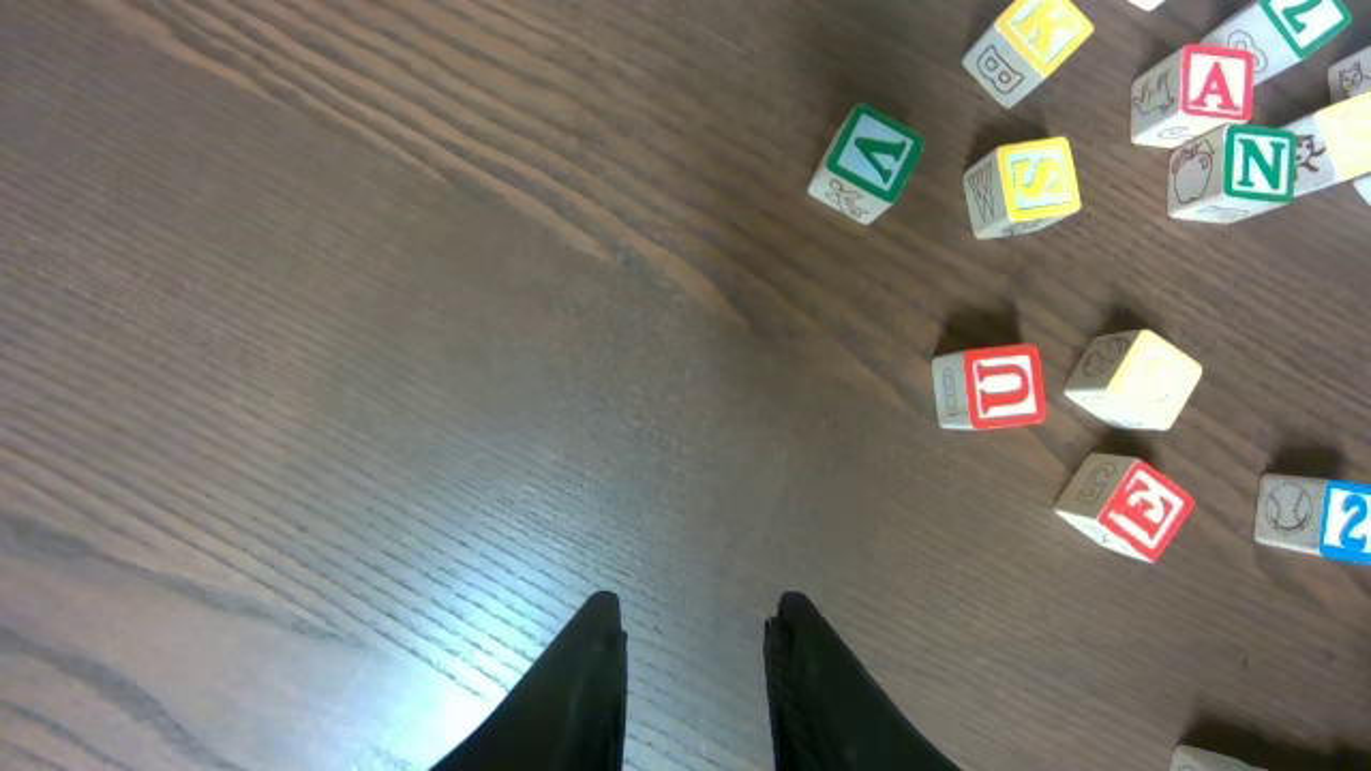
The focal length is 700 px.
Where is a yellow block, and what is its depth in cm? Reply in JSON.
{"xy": [1035, 163], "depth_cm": 26.6}
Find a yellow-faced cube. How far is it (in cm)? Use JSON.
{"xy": [1136, 378], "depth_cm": 26.5}
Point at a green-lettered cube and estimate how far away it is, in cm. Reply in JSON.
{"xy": [872, 153], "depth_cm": 26.3}
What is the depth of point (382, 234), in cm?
28.3
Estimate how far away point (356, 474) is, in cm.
27.8
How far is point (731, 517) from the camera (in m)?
0.29
